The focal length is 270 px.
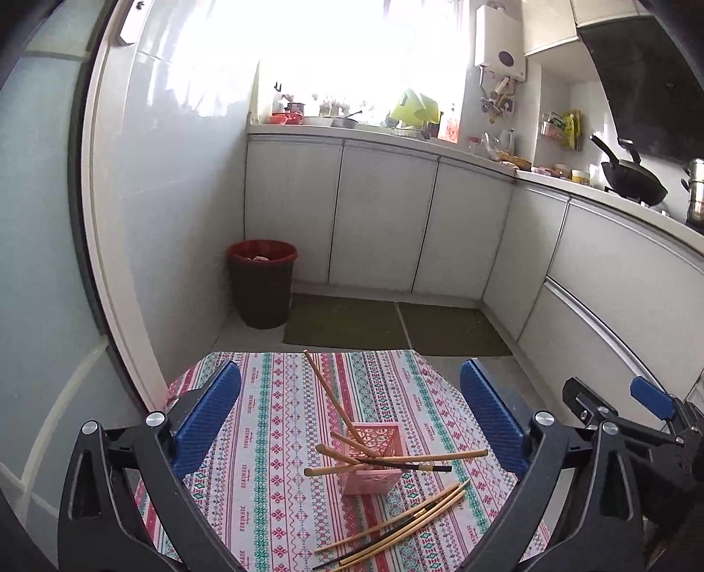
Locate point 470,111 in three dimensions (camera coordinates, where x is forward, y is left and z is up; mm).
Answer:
(1332, -746, 1117)

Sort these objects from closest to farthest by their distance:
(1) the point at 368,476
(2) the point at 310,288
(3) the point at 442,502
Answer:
(1) the point at 368,476 < (3) the point at 442,502 < (2) the point at 310,288

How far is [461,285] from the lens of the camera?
4.233ft

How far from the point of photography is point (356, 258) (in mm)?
1205

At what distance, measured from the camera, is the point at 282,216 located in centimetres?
110.2

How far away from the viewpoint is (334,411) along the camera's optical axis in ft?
1.45

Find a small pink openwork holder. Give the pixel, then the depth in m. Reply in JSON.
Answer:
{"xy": [372, 482], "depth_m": 0.278}

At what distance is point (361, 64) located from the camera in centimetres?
128.3

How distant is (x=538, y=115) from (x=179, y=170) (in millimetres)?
1759

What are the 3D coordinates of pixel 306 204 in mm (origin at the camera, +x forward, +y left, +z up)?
(1083, 191, 344)

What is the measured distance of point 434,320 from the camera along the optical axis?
1.25 m

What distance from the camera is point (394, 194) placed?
1074mm

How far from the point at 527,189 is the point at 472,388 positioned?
1.21 m

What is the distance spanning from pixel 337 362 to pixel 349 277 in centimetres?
73.9

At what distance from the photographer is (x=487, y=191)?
106.5 cm

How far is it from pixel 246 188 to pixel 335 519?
1144 mm

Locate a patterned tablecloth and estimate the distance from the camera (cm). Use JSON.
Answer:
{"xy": [273, 422], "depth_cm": 40.1}

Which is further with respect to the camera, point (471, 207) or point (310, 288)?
point (310, 288)

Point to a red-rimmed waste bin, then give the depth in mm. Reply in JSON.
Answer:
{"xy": [261, 281], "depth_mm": 933}

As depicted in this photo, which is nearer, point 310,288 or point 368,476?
point 368,476
